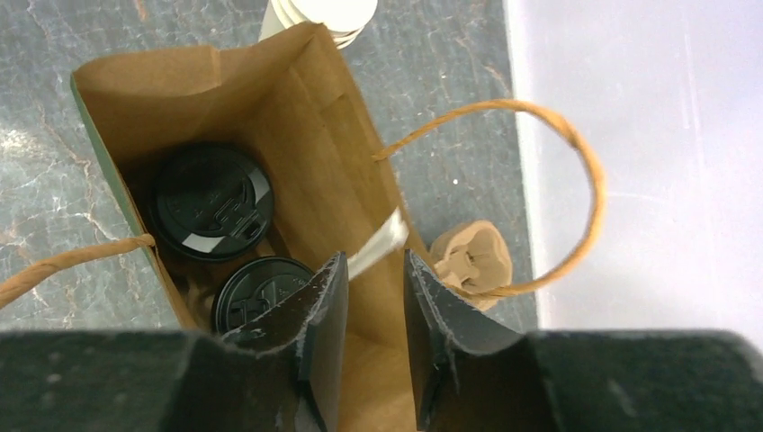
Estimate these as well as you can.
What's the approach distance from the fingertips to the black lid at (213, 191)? Looks like 10.9 centimetres.
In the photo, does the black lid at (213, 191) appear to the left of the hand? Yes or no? yes
